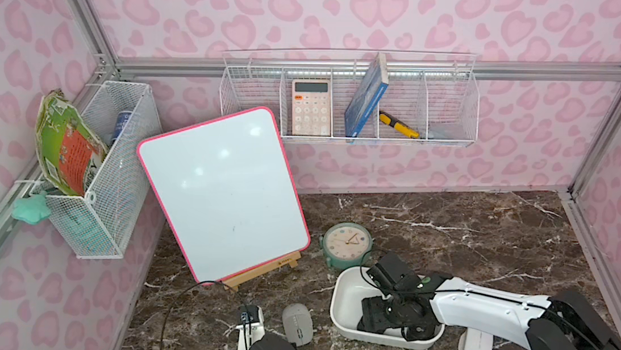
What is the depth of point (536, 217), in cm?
117.1
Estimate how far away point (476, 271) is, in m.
1.057
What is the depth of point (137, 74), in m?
0.969
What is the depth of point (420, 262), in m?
1.076
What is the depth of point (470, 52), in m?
0.965
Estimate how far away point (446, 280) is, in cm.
68.1
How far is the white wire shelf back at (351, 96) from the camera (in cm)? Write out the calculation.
True size ≈ 21.7 cm
Opposite edges: (351, 48), (351, 144)
Size in the image = 144 - 48 = 96 px
Focal length ≈ 430 px
Distance = focal length * true size / size in the image = 430 * 21.7 / 96 = 97.2 cm
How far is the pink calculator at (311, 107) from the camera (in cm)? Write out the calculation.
True size ≈ 12.6 cm
Opposite edges: (311, 79), (311, 135)
Size in the image = 135 - 79 = 56 px
Distance = focal length * true size / size in the image = 430 * 12.6 / 56 = 96.8 cm
